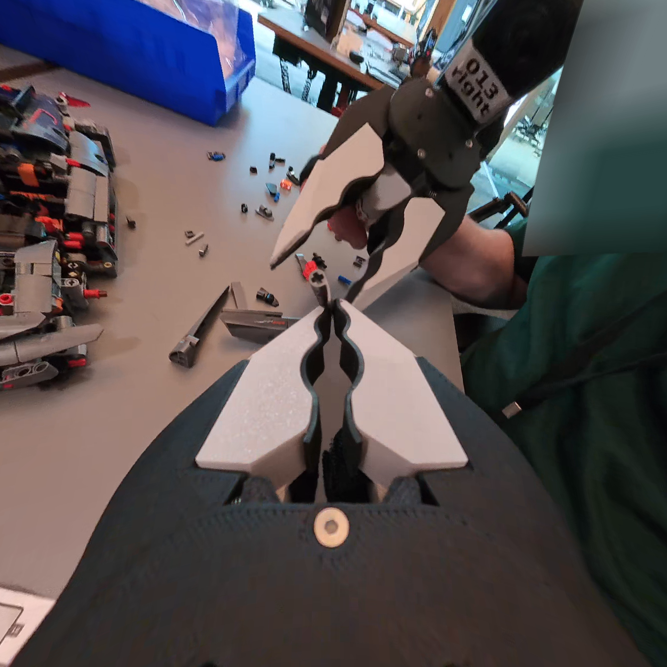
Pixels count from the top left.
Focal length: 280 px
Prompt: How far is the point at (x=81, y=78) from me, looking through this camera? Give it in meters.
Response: Somewhere near 0.370 m.

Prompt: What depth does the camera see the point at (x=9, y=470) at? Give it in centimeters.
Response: Somewhere near 14.8 cm.

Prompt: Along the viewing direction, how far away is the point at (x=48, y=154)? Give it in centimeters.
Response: It's about 21.2 cm away.

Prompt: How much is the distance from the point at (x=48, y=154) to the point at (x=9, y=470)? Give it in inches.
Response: Roughly 8.8 in in a straight line.

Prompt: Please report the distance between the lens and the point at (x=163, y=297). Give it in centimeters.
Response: The point at (x=163, y=297) sits about 23.4 cm away.

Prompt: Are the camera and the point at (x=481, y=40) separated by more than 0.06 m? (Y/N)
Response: Y

